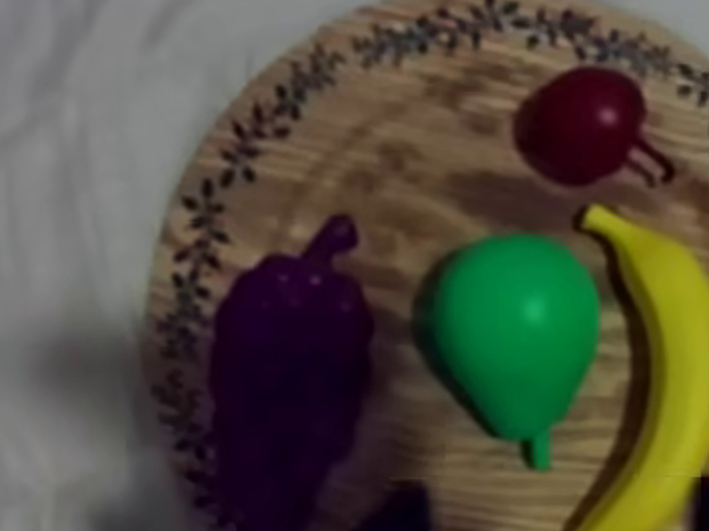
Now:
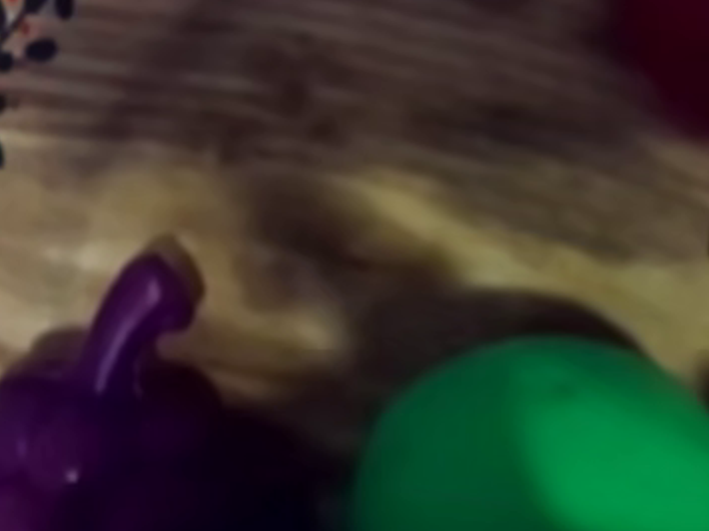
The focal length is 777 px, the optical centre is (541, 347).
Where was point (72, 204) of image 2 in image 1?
[290, 203]
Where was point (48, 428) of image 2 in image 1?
[304, 265]
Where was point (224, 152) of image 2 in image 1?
[365, 187]
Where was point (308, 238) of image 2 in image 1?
[404, 222]
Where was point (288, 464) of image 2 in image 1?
[389, 322]
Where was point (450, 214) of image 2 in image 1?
[464, 214]
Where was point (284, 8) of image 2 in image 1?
[396, 129]
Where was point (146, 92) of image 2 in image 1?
[332, 157]
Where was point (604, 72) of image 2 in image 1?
[525, 158]
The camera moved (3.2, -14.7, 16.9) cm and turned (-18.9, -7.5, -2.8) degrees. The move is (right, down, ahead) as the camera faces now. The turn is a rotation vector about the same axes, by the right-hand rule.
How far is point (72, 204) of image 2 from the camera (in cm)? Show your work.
Match in image 1: (290, 203)
Lens distortion: too large to triangulate
Estimated depth: about 13.8 cm
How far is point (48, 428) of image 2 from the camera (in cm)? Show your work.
Match in image 1: (304, 265)
Lens distortion: too large to triangulate
Estimated depth: about 11.2 cm
